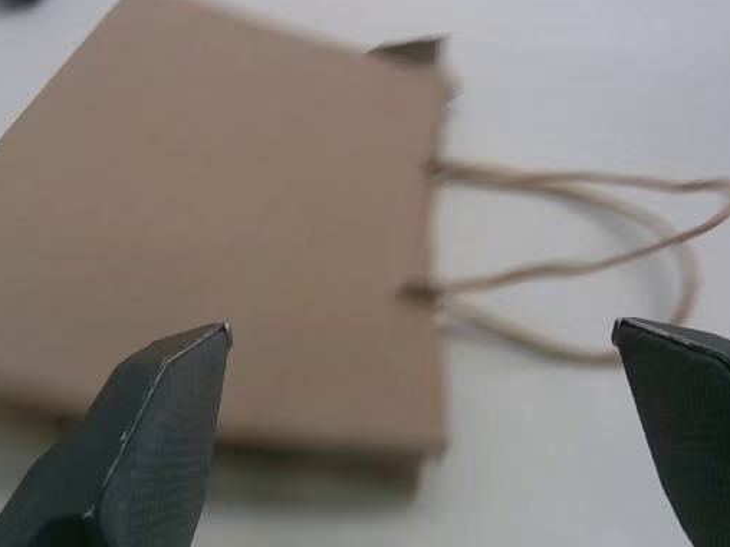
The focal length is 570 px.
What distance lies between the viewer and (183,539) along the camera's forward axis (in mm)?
70

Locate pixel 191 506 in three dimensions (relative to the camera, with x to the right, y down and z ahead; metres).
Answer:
(-0.023, 0.031, 0.074)

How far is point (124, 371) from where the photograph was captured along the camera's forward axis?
0.236 feet

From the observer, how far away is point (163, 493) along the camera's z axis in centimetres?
6.6

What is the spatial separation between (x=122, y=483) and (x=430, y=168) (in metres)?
0.196

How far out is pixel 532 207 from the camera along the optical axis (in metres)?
0.230

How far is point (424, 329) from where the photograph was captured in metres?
0.165

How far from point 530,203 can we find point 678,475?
0.535ft

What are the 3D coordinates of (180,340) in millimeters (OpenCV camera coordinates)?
(-28, 10, 84)

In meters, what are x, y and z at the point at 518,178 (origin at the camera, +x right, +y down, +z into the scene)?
(0.064, -0.039, 0.239)

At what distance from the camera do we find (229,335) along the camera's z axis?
0.323 feet

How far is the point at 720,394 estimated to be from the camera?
0.233 ft

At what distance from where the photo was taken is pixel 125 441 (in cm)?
5.9

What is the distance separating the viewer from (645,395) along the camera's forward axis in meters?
0.091

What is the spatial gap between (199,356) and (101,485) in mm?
30
